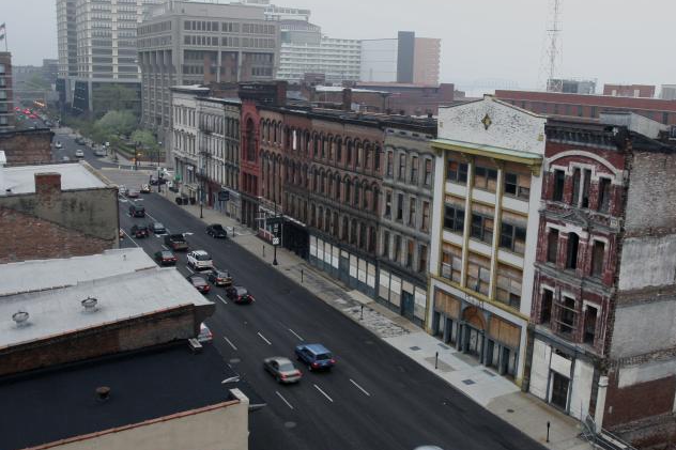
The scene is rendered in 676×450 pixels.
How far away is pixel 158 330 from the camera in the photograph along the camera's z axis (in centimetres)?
3173

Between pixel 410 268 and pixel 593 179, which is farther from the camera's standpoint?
pixel 410 268

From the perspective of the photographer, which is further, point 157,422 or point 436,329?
point 436,329

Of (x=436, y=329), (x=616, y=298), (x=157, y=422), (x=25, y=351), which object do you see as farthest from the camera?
(x=436, y=329)

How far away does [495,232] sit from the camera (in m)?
48.8

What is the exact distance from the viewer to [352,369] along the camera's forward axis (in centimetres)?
4941

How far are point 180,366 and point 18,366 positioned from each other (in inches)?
242

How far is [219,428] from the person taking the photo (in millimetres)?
25108

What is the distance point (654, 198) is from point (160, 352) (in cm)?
2704

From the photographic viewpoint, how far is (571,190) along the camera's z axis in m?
42.3

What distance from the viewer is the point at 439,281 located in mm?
54934

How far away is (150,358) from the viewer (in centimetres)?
3083

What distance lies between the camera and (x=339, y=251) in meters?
70.4

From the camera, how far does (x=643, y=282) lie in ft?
132

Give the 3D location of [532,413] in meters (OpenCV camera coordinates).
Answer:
(11.68, 11.32, 43.44)

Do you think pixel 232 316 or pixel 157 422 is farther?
pixel 232 316

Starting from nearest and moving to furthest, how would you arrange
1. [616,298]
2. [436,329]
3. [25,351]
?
[25,351] → [616,298] → [436,329]

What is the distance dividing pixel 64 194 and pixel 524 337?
30077 mm

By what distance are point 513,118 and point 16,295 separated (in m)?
30.7

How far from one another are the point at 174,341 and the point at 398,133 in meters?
32.9

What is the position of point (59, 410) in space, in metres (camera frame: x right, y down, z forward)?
(-9.82, 6.57, 25.95)

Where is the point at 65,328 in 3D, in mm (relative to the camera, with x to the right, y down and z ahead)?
(-11293, 4318, 30634)

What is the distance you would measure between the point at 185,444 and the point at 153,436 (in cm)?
117
